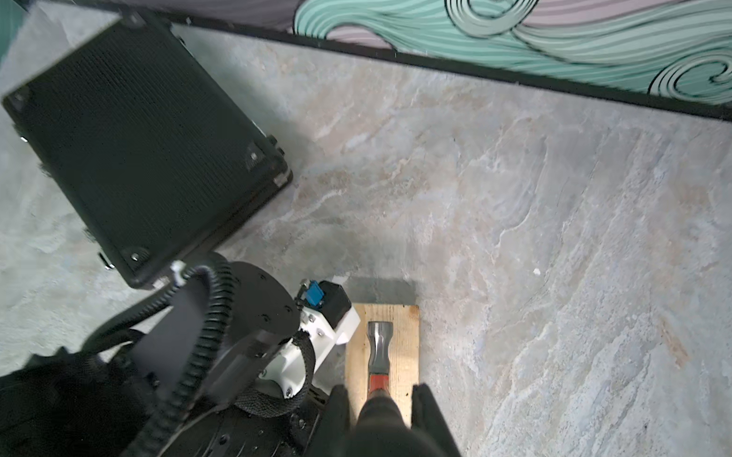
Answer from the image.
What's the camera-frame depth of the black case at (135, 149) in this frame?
38 cm
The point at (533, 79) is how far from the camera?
48 cm
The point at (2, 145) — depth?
45 cm
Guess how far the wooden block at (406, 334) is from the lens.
35 cm
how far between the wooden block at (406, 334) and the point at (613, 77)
48 cm
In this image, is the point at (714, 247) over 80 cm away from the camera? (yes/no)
no
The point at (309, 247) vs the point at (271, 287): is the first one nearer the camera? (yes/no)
no
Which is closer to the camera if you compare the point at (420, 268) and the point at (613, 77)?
the point at (420, 268)
